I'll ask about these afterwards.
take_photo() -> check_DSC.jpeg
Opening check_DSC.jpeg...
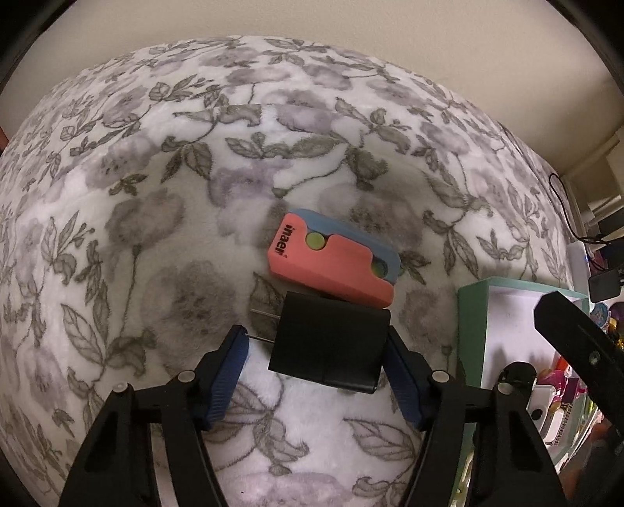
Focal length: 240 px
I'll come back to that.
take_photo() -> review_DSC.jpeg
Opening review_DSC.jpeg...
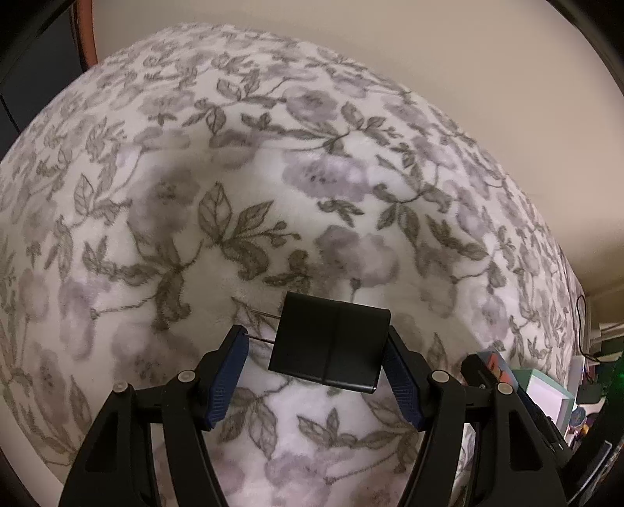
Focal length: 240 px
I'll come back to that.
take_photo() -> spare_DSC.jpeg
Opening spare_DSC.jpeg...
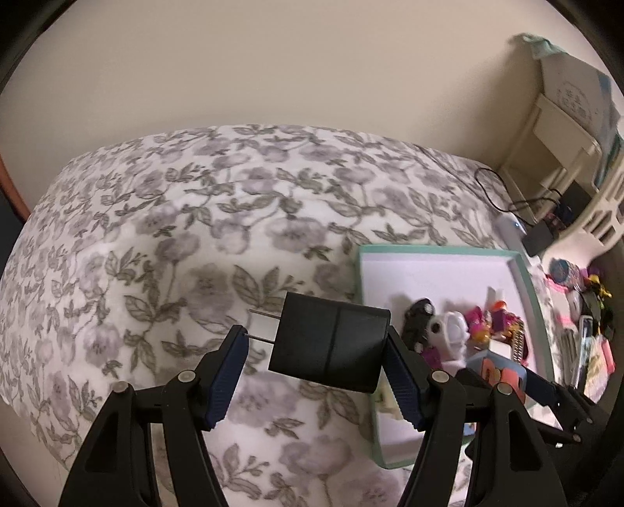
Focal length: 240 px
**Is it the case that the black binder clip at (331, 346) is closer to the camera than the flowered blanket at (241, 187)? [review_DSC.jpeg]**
Yep

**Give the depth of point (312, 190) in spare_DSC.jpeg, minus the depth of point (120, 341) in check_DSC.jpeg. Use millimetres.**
233

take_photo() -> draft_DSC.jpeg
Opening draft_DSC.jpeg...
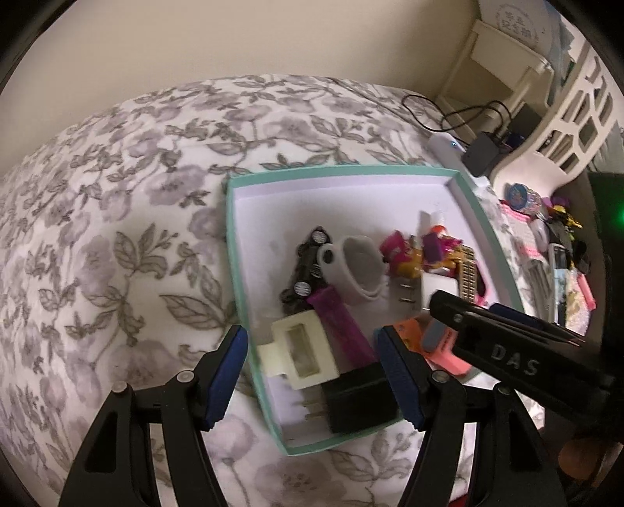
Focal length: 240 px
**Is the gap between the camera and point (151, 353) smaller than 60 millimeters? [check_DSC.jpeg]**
Nope

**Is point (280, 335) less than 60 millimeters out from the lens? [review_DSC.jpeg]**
Nope

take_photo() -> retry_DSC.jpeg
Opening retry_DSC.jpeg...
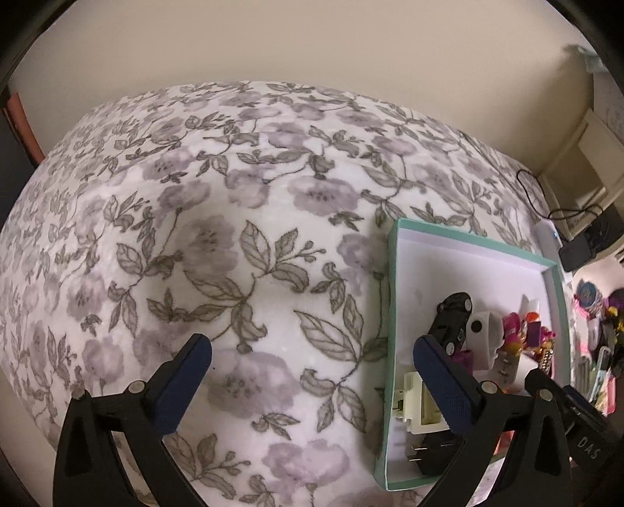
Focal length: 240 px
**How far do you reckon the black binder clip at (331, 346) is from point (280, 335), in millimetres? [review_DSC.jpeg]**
23

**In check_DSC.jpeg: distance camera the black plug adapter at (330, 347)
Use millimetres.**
102

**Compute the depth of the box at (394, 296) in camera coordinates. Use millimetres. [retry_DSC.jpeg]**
183

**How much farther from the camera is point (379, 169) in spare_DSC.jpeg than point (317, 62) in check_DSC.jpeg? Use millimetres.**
173

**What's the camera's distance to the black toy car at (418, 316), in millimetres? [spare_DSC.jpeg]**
226

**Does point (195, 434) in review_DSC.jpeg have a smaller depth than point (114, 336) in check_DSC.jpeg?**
Yep

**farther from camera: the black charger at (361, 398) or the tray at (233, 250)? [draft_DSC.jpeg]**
tray

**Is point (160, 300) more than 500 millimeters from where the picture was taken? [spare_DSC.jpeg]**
Nope

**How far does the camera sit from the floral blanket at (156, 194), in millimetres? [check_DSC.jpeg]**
137

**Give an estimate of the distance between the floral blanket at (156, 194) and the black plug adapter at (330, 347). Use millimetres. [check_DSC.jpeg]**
150

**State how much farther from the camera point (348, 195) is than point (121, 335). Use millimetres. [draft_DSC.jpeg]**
86

